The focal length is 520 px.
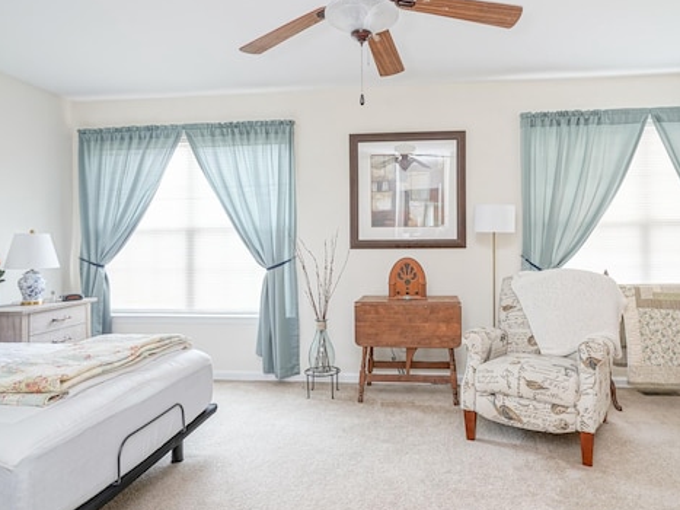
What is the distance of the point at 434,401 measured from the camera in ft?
11.8

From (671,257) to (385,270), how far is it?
2121mm

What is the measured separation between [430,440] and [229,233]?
2.33 metres

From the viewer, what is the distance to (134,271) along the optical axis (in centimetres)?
443

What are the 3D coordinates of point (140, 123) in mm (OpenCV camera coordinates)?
(-1696, -1122, 4356)

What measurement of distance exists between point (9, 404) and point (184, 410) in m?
0.88

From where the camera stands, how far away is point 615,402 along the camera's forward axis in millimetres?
3460

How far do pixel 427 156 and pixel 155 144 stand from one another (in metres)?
2.24

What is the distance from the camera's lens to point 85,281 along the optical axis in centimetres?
434

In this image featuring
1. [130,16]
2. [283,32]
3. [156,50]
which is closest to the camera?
[283,32]

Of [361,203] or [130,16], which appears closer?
[130,16]

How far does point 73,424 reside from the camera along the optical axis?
1.69m

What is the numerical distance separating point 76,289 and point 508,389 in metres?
3.61

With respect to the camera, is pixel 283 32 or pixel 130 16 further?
pixel 130 16

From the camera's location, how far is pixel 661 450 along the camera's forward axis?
2728mm

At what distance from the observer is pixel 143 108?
4343 mm

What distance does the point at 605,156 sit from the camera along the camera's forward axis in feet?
12.5

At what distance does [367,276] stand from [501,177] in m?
1.28

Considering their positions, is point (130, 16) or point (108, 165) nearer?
point (130, 16)

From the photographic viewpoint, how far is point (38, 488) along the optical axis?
1.53 metres

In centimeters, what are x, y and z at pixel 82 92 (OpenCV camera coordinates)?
(-211, -133, 417)

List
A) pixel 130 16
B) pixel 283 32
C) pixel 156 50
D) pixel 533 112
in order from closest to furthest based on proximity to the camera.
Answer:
pixel 283 32
pixel 130 16
pixel 156 50
pixel 533 112

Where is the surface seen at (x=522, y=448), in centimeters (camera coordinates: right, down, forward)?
(95, 101, 277)
